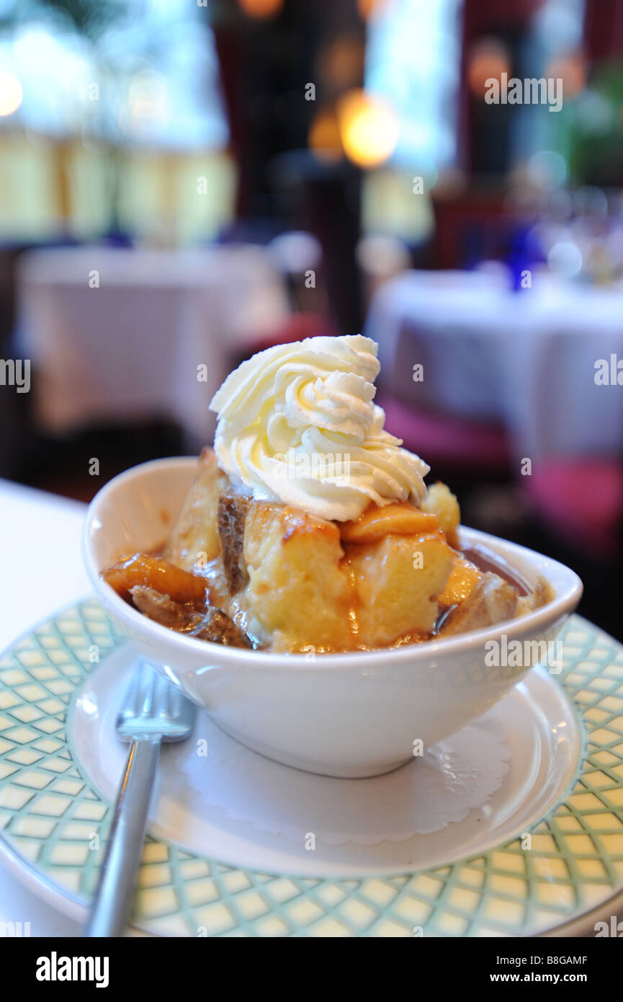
Looking at this photo, what's the depth of pixel (346, 729)? (Unit: centimetres) Round it. Answer in a sentence.
=> Its depth is about 33 cm.
What's the distance from my viewpoint to the whipped cream swirl at (312, 431)? (Unit: centimetres) Round it. Answer in a sentence.
=> The whipped cream swirl at (312, 431) sits about 40 cm away.
Is the silver fork at (135, 794) out past 23 cm from the camera?
=> Yes.
